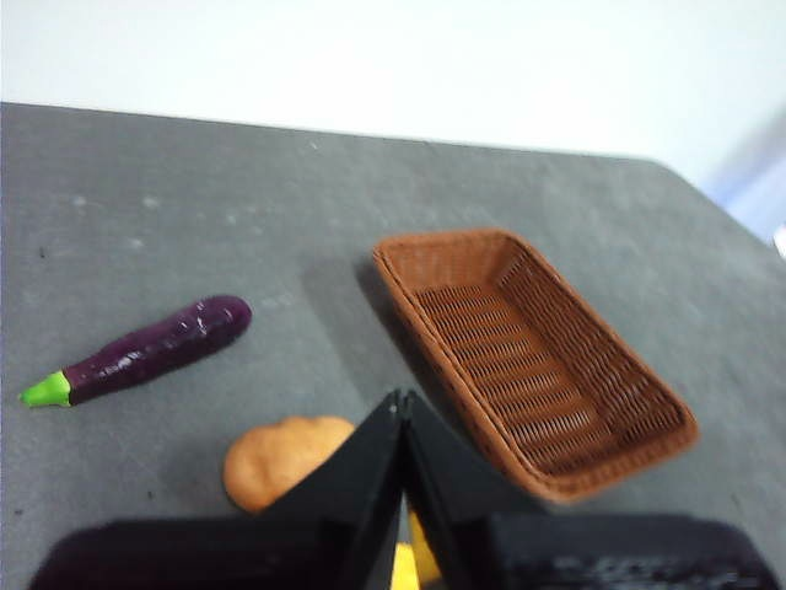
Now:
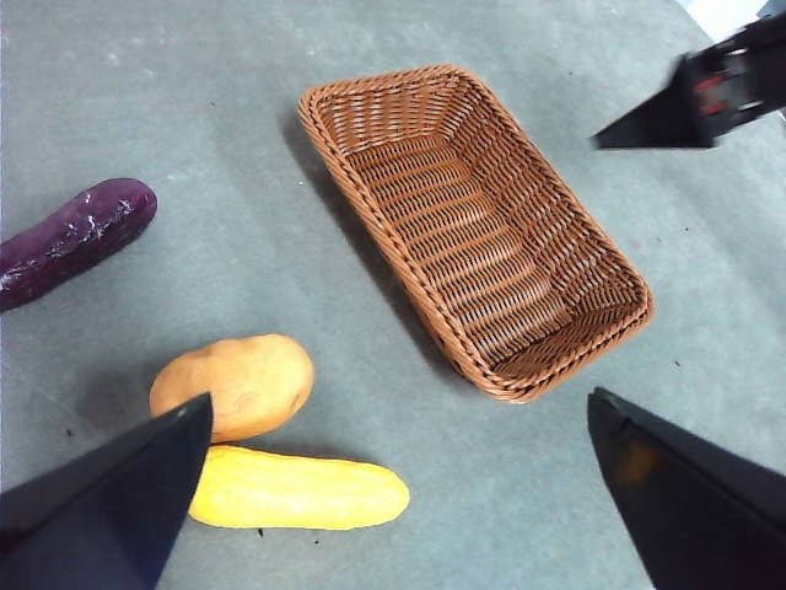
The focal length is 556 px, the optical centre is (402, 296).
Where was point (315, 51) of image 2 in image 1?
[388, 221]
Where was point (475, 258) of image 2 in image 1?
[525, 383]
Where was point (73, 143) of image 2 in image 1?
[192, 274]
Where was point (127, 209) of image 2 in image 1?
[228, 317]
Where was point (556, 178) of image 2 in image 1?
[597, 318]
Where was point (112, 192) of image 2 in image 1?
[219, 303]
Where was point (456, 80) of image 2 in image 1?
[504, 240]
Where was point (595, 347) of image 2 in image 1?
[639, 462]
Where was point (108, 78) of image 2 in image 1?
[226, 232]
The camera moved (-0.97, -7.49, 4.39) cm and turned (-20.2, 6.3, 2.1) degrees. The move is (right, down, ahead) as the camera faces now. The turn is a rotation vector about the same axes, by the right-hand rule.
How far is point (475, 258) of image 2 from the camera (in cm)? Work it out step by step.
Match in image 1: (525, 383)
Lens distortion: small
Without the rotation = (525, 383) rotated by (20.2, -6.3, -2.1) degrees = (462, 181)
Parallax in y = 181 − 258 = -77 px
Pixels from centre = 181 − 296 = -115 px
Depth = (focal length × move down − pixels from centre × move ahead) / parallax = (556 × (-7.49) − (-115) × 4.39) / (-77) = (-4164.44 − (-504.85)) / (-77) = -3659.59 / (-77) = 47.5 cm
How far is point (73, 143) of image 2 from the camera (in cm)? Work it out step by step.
Match in image 1: (192, 274)
Lens distortion: small
Without the rotation = (192, 274) rotated by (20.2, -6.3, -2.1) degrees = (93, 69)
Parallax in y = 69 − 143 = -74 px
Pixels from centre = 69 − 296 = -227 px
Depth = (focal length × move down − pixels from centre × move ahead) / parallax = (556 × (-7.49) − (-227) × 4.39) / (-74) = (-4164.44 − (-996.53)) / (-74) = -3167.91 / (-74) = 42.8 cm
